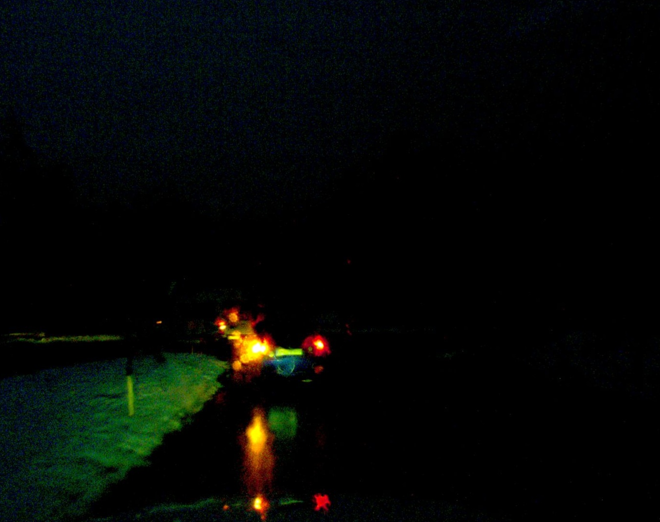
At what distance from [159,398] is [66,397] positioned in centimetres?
153

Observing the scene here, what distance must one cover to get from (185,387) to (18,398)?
9.30 feet

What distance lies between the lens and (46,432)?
5069 millimetres

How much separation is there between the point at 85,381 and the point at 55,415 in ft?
10.4

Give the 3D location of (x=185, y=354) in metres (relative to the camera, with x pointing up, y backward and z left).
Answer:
(-3.26, -16.16, 5.17)

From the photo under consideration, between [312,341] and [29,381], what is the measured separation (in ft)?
19.2

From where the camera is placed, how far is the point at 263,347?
942 cm

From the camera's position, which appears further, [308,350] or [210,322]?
[210,322]

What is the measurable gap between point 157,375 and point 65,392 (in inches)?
106

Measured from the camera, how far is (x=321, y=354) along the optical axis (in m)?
9.58

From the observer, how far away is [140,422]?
590cm

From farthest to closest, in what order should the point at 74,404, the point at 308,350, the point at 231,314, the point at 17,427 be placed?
the point at 231,314, the point at 308,350, the point at 74,404, the point at 17,427

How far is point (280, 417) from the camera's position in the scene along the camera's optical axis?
910 centimetres

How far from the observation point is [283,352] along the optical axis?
9.39m

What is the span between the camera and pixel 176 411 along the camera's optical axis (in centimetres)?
677

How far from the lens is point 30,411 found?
20.0ft

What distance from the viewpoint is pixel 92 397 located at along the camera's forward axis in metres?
7.23

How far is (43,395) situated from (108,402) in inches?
47.8

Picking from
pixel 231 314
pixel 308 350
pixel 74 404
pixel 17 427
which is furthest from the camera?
pixel 231 314

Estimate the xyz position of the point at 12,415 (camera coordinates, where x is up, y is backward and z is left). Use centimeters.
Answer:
(-207, -593, 437)

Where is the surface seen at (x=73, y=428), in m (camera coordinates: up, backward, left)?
(-2.01, -5.33, 3.15)

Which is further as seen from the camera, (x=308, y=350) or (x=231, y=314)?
(x=231, y=314)

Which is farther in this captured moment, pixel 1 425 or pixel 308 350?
pixel 308 350
